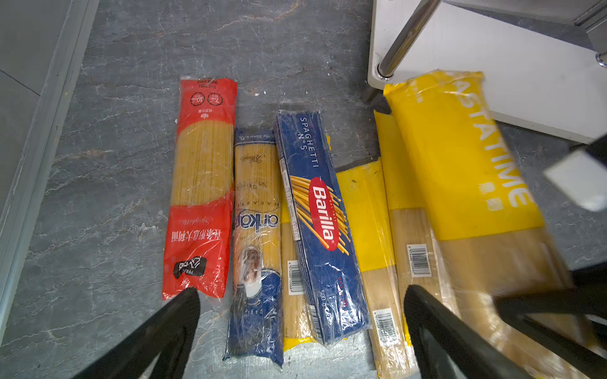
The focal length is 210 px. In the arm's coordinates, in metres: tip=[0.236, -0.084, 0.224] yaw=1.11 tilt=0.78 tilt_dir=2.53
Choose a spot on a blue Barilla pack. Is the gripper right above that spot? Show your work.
Blue Barilla pack: pixel (317, 209)
Where the gripper would land: (280, 269)
Offset right in the picture ≈ 0.040 m
Offset up in the picture ≈ 0.065 m
Picture right, in the arm's axes = (cos(yaw), sin(yaw)) = (cos(1.11), sin(1.11)) = (0.445, 0.896)
Picture up, in the arm's axes = (-sin(yaw), cos(yaw)) = (-0.896, 0.445)
Move = offset right × picture right + offset up × picture up = 0.040 × (0.445, 0.896) + 0.065 × (-0.896, 0.445) = (-0.040, 0.065) m
New position = tip + move = (0.236, -0.084) + (-0.040, 0.065) = (0.196, -0.019) m
Length of the move = √((-0.040)² + 0.065²) = 0.076 m
Lined up (within 0.02 m)? 0.076 ≥ 0.02, so no
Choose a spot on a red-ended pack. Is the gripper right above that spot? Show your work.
Red-ended pack: pixel (199, 231)
Where the gripper would land: (280, 269)
Offset right in the picture ≈ -0.101 m
Offset up in the picture ≈ 0.044 m
Picture right, in the arm's axes = (cos(yaw), sin(yaw)) = (cos(1.11), sin(1.11)) = (0.445, 0.896)
Picture up, in the arm's axes = (-sin(yaw), cos(yaw)) = (-0.896, 0.445)
Move = offset right × picture right + offset up × picture up = -0.101 × (0.445, 0.896) + 0.044 × (-0.896, 0.445) = (-0.084, -0.071) m
New position = tip + move = (0.236, -0.084) + (-0.084, -0.071) = (0.152, -0.155) m
Length of the move = √((-0.084)² + (-0.071)²) = 0.110 m
Lined up (within 0.02 m)? 0.110 ≥ 0.02, so no
